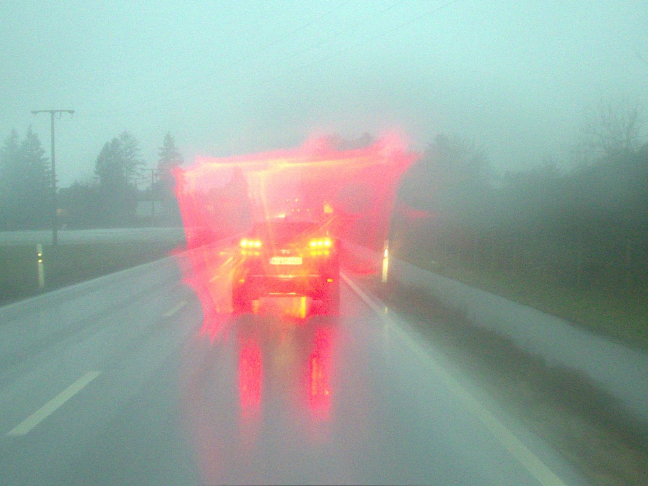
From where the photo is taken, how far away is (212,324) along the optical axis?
849 inches

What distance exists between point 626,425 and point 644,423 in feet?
0.99

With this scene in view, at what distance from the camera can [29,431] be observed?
9909mm

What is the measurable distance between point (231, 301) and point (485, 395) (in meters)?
9.88

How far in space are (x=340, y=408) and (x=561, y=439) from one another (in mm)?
11617

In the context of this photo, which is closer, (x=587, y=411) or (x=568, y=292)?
(x=587, y=411)

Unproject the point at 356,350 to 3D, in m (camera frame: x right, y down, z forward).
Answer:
(0.50, 1.65, 21.48)

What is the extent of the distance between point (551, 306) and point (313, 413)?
327 inches

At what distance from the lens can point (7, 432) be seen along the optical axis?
32.2 ft

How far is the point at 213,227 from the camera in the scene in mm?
21582

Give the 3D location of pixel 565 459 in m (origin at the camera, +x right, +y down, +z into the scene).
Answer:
(1.60, 1.42, 9.21)

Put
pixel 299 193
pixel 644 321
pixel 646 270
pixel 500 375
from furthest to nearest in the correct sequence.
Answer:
1. pixel 646 270
2. pixel 644 321
3. pixel 299 193
4. pixel 500 375

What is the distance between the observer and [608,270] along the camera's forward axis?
33.8 metres

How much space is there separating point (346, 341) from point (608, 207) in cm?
1695

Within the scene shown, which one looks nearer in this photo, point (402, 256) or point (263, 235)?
point (263, 235)

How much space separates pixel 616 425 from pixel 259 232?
10.8 metres

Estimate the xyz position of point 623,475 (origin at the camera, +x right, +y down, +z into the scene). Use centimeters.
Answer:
(187, 145, 870)

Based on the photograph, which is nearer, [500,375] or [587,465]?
[587,465]

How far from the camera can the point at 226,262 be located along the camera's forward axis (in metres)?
21.4

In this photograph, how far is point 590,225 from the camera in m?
38.6

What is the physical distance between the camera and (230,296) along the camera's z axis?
2154 centimetres

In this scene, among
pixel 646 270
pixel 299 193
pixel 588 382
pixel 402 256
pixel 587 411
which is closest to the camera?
pixel 587 411

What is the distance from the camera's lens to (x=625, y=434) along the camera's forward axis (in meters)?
11.3
